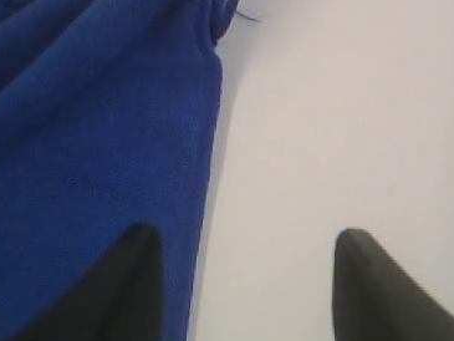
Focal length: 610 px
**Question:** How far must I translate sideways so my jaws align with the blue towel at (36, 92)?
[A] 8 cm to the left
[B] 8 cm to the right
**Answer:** [A] 8 cm to the left

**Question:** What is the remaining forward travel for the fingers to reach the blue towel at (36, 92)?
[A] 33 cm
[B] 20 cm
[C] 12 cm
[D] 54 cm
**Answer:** [C] 12 cm

